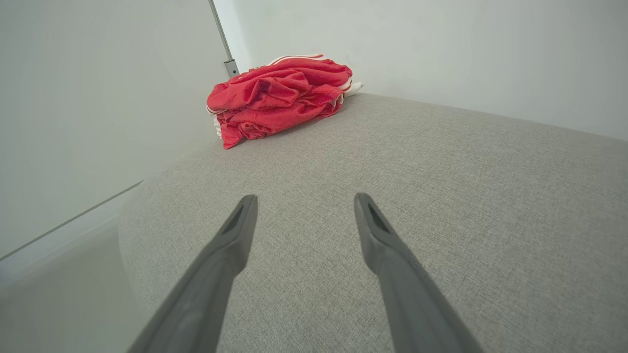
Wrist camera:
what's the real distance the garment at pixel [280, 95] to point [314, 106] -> 6.1 centimeters
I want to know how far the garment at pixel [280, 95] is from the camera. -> 35.9 centimeters
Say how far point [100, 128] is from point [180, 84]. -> 33.3 centimeters
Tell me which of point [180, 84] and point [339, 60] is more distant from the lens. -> Point [180, 84]
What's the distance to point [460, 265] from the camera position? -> 16.7 centimeters
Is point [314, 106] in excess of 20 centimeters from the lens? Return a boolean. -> True
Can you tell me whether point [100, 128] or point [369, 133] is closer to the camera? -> Point [369, 133]
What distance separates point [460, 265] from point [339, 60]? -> 70.2 centimeters
